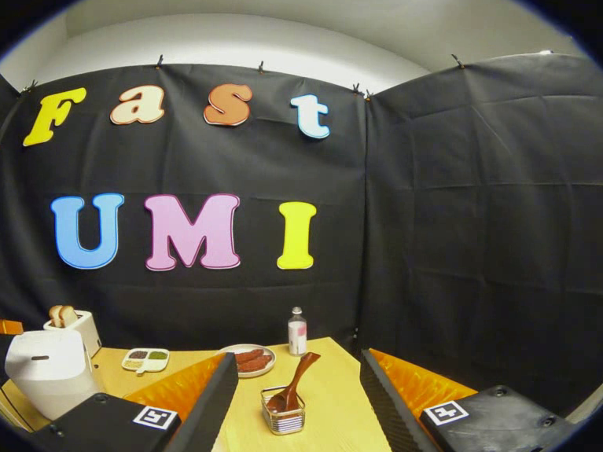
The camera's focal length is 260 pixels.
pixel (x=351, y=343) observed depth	43.9 in
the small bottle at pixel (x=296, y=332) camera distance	28.3 in
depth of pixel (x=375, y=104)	49.4 in
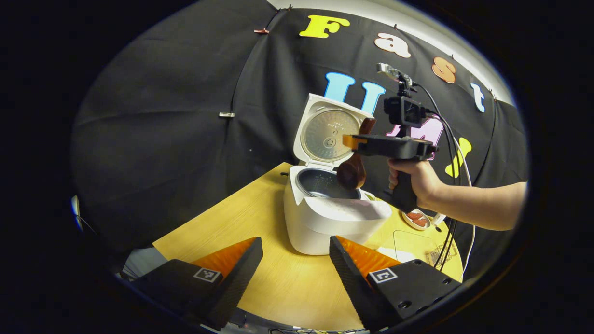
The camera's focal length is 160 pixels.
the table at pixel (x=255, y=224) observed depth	15.8 in
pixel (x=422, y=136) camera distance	25.0 in
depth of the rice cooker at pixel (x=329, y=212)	10.7 in
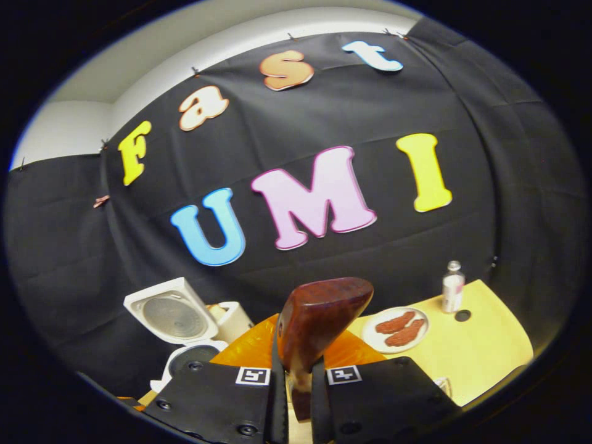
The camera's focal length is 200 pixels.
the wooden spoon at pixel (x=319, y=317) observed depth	2.4 in
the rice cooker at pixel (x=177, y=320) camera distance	16.3 in
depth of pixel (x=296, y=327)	2.5 in
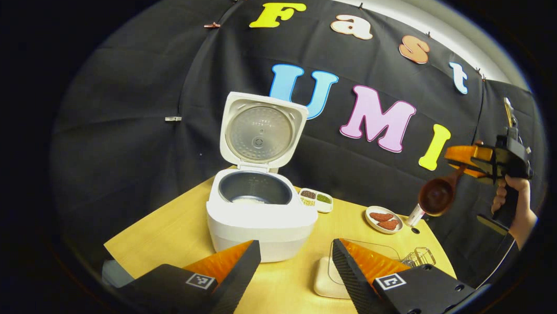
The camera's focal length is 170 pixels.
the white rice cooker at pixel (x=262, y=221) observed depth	10.9 in
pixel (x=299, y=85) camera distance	28.9 in
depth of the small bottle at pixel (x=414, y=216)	21.4 in
